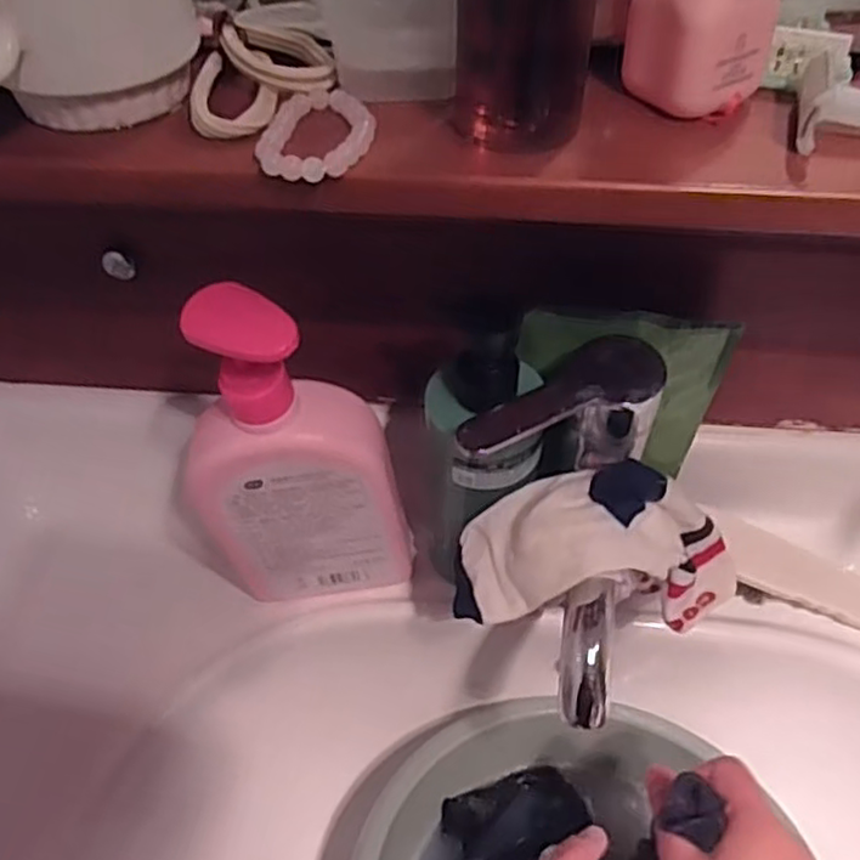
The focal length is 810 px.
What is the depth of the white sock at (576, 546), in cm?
39.0
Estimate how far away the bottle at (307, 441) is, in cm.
41.3
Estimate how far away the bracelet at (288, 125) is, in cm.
29.5
